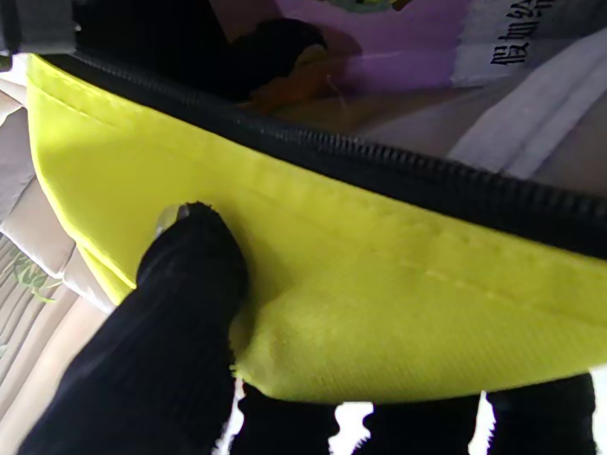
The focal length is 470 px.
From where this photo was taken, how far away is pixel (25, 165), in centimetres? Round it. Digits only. 79
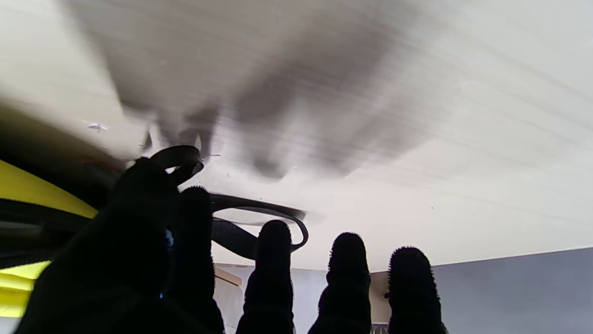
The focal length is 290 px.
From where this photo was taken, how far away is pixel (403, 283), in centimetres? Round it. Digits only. 12
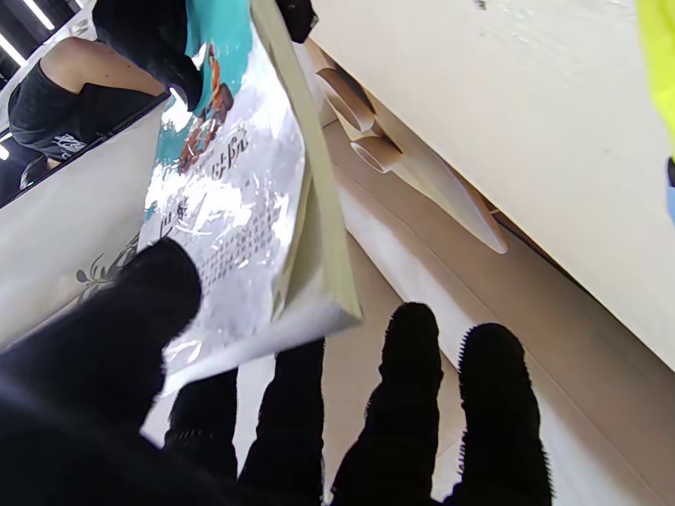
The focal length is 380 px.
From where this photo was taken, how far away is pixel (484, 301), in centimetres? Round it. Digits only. 49
